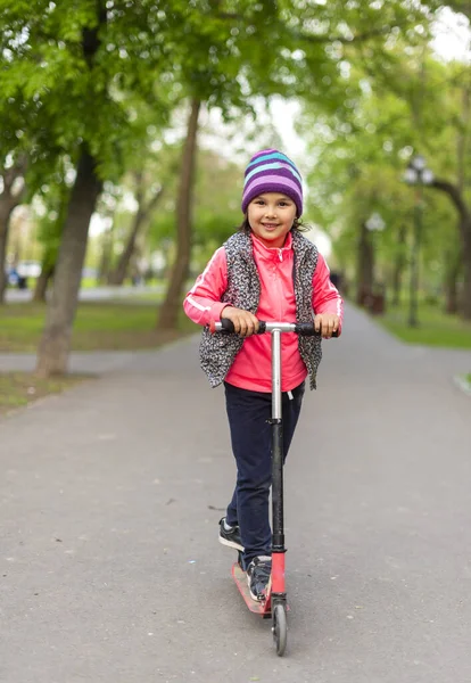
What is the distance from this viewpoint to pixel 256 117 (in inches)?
472

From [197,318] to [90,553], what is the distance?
5.22ft

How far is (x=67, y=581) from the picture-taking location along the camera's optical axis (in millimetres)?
4559

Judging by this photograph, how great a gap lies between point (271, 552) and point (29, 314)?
25.1m

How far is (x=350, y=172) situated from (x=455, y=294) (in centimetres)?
840

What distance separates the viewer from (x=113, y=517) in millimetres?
5785

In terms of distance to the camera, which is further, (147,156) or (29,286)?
(29,286)

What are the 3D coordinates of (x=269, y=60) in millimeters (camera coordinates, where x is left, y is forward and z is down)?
(-405, 12328, -3381)

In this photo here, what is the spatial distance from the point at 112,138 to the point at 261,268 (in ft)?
26.3

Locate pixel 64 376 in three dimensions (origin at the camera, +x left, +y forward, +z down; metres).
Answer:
(2.17, 12.98, 0.44)

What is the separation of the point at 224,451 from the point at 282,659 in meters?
4.43

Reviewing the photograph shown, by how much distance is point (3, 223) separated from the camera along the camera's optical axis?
28.0 metres

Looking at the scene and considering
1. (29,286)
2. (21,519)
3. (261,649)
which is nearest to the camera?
(261,649)

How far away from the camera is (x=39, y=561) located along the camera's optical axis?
4.85 metres

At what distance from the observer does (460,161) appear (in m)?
32.7

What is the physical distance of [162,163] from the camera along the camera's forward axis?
124 feet

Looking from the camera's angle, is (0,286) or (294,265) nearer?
(294,265)

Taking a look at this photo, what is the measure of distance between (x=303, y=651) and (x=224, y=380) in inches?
44.3

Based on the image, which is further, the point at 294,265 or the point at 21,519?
the point at 21,519

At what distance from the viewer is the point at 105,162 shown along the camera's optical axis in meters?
11.8

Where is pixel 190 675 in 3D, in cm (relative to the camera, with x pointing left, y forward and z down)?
(15, 348, 114)

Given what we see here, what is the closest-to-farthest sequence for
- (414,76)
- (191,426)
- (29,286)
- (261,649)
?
(261,649) < (191,426) < (414,76) < (29,286)

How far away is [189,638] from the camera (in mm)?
3857
